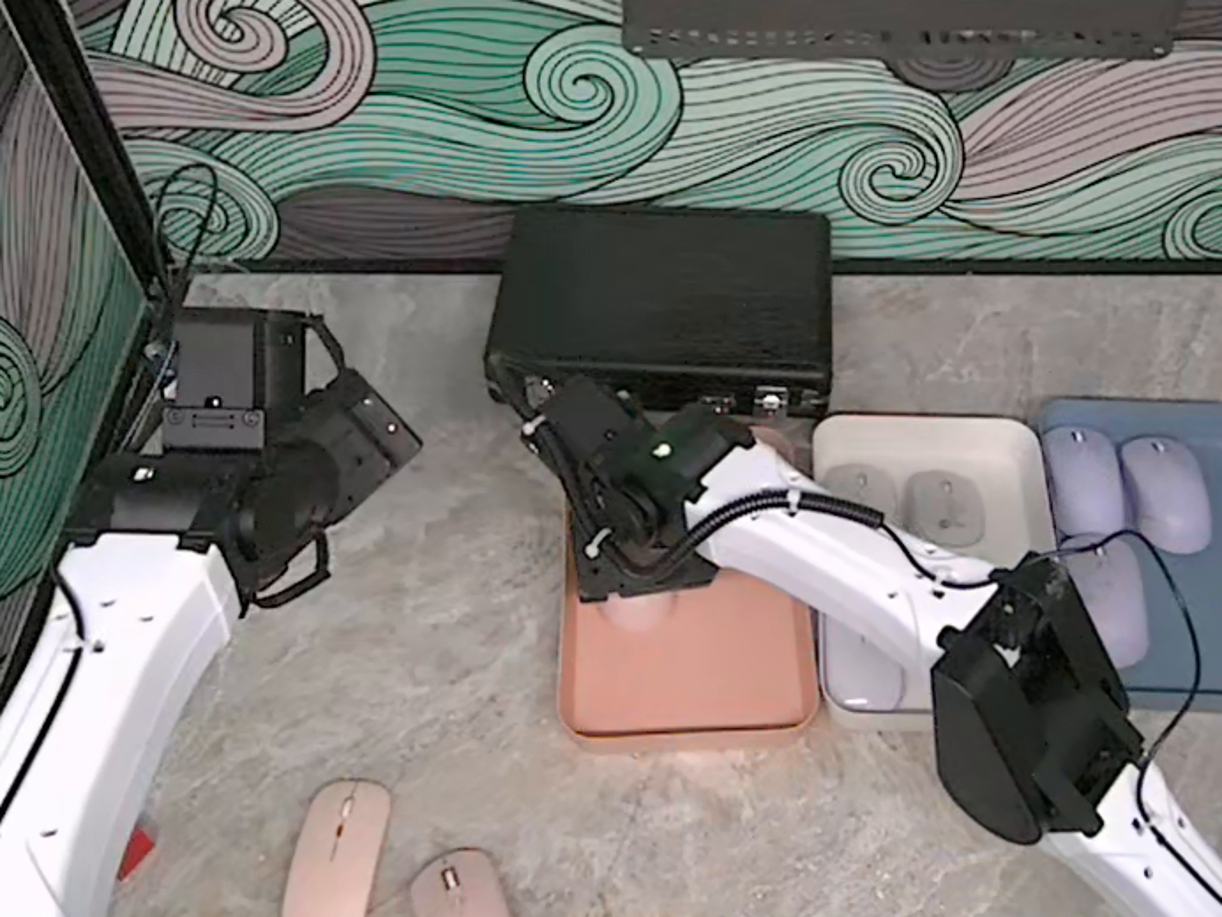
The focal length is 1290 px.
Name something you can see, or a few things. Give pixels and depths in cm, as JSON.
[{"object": "white mouse", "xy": [942, 507], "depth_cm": 103.2}, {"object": "flat pink mouse", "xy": [332, 882], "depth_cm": 85.1}, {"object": "white mouse", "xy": [873, 486], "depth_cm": 105.5}, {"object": "flat white mouse", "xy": [860, 674], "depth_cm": 95.0}, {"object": "black case", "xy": [737, 306], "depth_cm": 116.2}, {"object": "pink storage tray", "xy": [731, 656], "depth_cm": 96.9}]
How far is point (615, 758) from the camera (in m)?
0.920
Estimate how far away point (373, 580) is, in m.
1.022
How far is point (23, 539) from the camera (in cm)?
105.8
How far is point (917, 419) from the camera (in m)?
1.135
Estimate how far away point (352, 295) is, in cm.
122.1
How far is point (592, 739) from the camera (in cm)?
91.8
